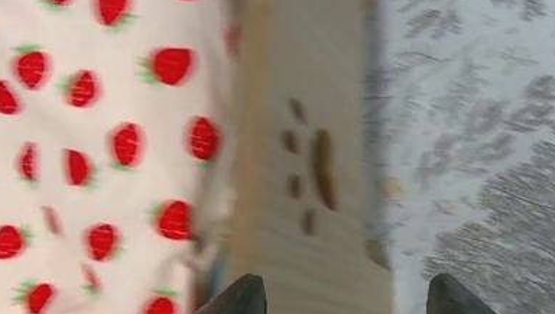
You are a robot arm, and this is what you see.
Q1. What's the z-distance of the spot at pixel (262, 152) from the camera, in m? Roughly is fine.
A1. Roughly 0.23 meters from the viewpoint.

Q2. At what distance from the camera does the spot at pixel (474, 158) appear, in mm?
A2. Roughly 341 millimeters from the viewpoint.

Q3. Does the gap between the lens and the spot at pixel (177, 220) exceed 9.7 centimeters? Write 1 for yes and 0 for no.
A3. 1

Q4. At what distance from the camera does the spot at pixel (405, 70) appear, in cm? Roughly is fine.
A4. 38 centimeters from the camera.

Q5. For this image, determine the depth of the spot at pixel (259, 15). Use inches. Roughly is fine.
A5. The spot at pixel (259, 15) sits about 10 inches away.

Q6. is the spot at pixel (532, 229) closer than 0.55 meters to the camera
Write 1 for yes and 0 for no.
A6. 1

